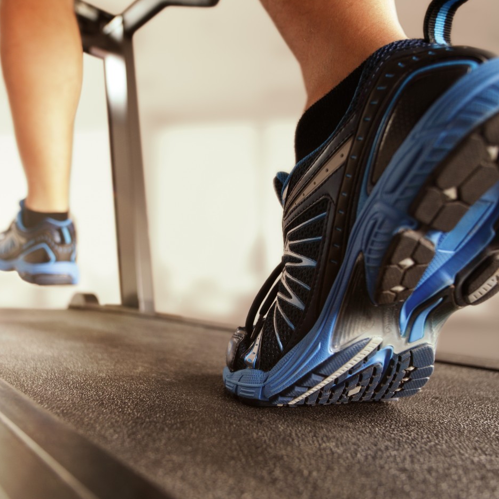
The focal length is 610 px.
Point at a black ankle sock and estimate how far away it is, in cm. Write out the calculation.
Position in the image: (325, 115)
Edge pixels: (296, 153), (363, 62)
Span in the image = √((363 - 296)² + (153 - 62)²) = 113 px
Real span ≈ 8.3 cm
Distance = focal length × real span / span in the image = 610 × 8.3 / 113 = 44.8 cm
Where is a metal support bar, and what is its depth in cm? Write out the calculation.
Position in the image: (129, 179)
Edge pixels: (118, 40), (141, 311)
Span in the image = √((141 - 118)² + (311 - 40)²) = 272 px
Real span ≈ 74.0 cm
Distance = focal length × real span / span in the image = 610 × 74.0 / 272 = 166.0 cm
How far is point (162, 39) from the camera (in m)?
2.000
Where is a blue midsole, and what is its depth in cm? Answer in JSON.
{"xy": [395, 208], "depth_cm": 34.9}
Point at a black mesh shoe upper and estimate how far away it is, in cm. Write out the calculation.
Position in the image: (341, 188)
Edge pixels: (233, 369), (421, 40)
Span in the image = √((421 - 233)² + (369 - 40)²) = 379 px
Real span ≈ 25.3 cm
Distance = focal length × real span / span in the image = 610 × 25.3 / 379 = 40.7 cm
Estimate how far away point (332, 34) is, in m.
0.446
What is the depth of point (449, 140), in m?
0.322
